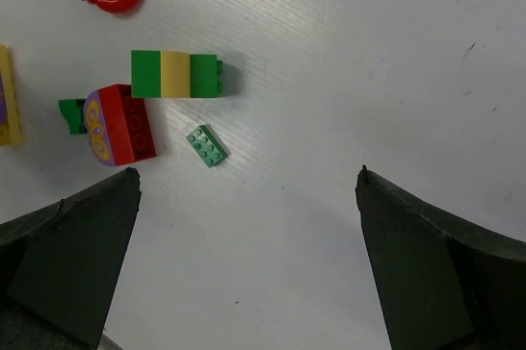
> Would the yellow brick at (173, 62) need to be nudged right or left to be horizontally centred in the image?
right
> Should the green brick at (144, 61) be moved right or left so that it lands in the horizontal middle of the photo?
right
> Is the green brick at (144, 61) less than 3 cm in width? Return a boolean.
true
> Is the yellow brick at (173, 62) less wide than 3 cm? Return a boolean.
true
